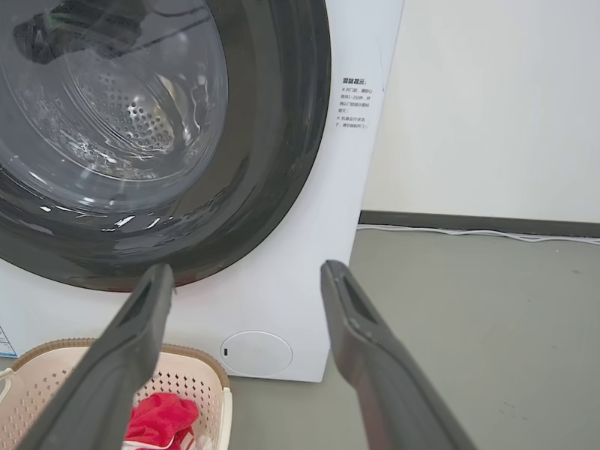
(1) distance from the basket at (42, 377) to the point at (43, 27)? (Unit: centimetres) No need to be exact.
Solution: approx. 43 cm
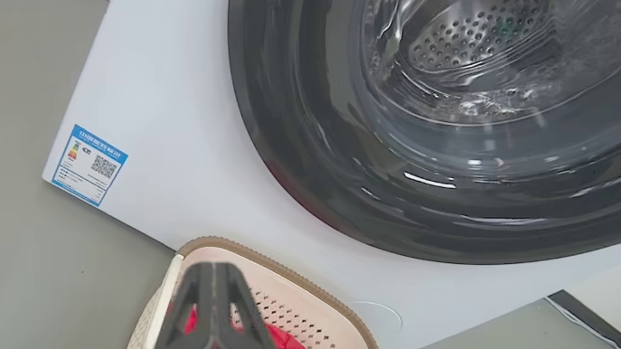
(2) distance from the point at (565, 257) to the point at (20, 166)? (Unit: centimetres) No need to be exact.
Solution: approx. 65 cm
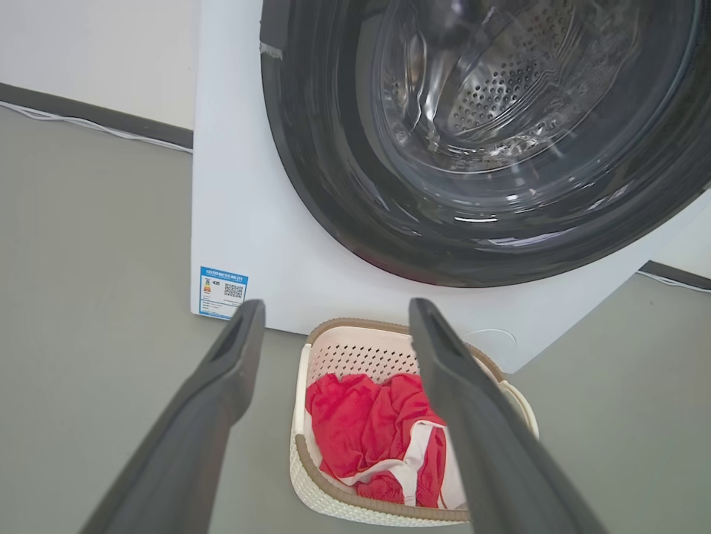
(3) distance from the point at (491, 310) to the basket at (350, 349)? (Unit: centimetres) No need to be exact.
Solution: approx. 22 cm
